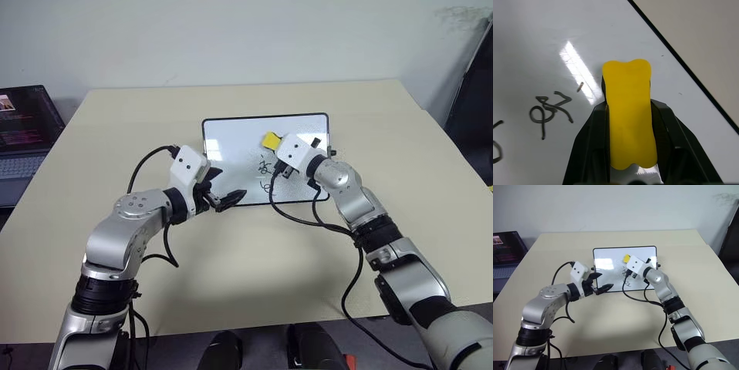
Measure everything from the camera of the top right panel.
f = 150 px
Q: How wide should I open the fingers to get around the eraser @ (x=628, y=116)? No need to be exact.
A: About 24mm, judging by the image.
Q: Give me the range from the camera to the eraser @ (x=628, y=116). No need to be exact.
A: It's roughly 84mm from the lens.
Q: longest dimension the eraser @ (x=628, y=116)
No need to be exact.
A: Estimated 58mm.
